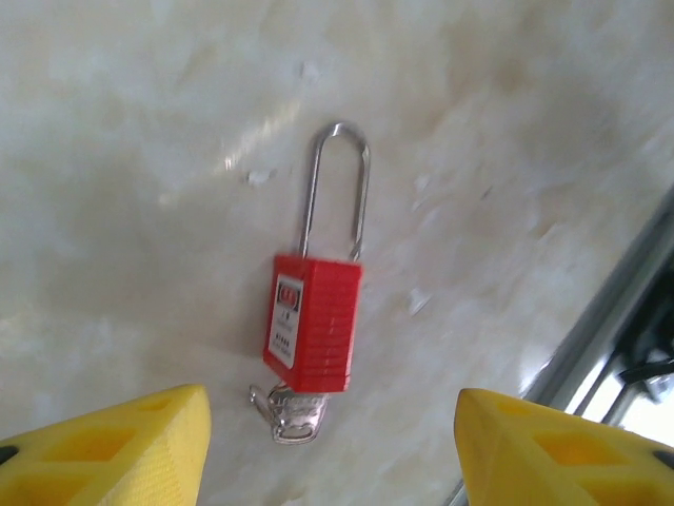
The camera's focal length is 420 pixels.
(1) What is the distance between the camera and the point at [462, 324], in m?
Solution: approximately 0.219 metres
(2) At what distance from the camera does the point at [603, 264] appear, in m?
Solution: approximately 0.274 metres
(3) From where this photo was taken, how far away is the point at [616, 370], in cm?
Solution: approximately 28.9 centimetres
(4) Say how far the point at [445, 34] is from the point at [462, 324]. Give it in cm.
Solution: approximately 14.7 centimetres
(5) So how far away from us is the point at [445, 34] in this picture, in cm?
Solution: approximately 20.3 centimetres
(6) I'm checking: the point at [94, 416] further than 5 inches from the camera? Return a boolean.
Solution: false
